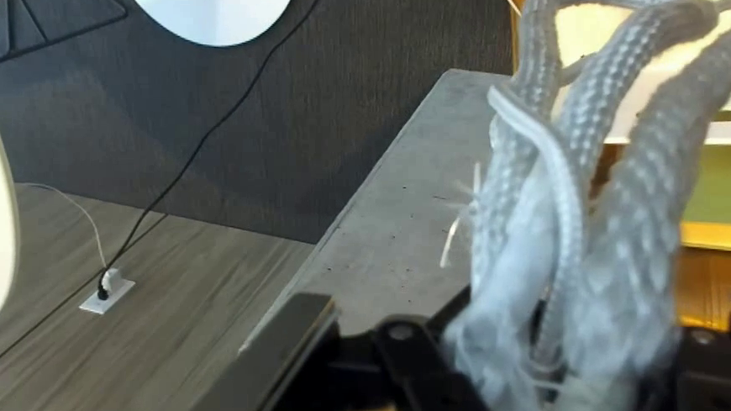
the spot at pixel column 363, row 249 distance from viewpoint	90 centimetres
excess range of the spot at pixel column 257, row 103 relative to the spot at pixel column 388, row 307	100 centimetres
depth reading for the spot at pixel column 120, row 28	183 centimetres
the spot at pixel column 707, row 280 camera range	54 centimetres
closer: the spot at pixel column 264, row 293 or the spot at pixel column 372, row 23	the spot at pixel column 372, row 23
